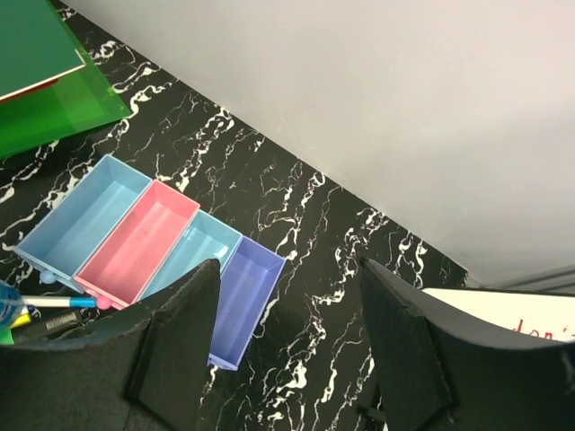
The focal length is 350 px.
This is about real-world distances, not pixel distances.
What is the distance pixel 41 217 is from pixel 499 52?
62.1cm

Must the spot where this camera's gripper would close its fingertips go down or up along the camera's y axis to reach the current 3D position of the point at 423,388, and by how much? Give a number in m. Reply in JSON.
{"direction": "down", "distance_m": 0.018}

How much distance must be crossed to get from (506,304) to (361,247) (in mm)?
250

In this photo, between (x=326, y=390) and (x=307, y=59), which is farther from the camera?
(x=326, y=390)

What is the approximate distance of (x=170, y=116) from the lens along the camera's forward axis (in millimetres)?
626

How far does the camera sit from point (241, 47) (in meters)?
0.539

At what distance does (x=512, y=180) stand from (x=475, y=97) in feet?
0.506

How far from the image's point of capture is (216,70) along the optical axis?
602 millimetres

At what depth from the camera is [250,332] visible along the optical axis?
1.532 feet

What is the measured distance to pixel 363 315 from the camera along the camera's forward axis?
24.22 inches

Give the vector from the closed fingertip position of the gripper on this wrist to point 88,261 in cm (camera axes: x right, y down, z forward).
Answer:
(-24.5, 3.2, 27.7)

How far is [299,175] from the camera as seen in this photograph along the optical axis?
0.679 meters

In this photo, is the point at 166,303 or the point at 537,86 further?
the point at 537,86

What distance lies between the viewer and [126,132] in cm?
58.5

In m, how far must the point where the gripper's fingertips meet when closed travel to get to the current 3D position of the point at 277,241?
0.461

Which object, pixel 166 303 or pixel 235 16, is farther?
pixel 235 16

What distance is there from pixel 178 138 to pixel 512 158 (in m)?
0.525

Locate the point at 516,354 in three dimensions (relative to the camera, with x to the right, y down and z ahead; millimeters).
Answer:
(29, 18, 45)

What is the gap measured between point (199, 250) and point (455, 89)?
427 millimetres

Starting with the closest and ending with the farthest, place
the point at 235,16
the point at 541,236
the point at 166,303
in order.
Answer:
the point at 166,303 → the point at 235,16 → the point at 541,236

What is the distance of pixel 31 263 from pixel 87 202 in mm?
111

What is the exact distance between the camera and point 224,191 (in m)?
0.609

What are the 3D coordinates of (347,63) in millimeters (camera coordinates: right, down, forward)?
(77, -214, 480)

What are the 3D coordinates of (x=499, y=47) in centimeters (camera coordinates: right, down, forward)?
(22.8, -18.9, 38.1)

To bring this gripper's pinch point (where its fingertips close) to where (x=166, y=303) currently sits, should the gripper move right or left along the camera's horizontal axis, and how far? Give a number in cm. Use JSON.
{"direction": "left", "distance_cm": 3.2}

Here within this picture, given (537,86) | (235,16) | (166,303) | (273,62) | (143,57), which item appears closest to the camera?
(166,303)

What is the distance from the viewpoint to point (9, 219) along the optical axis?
0.477 meters
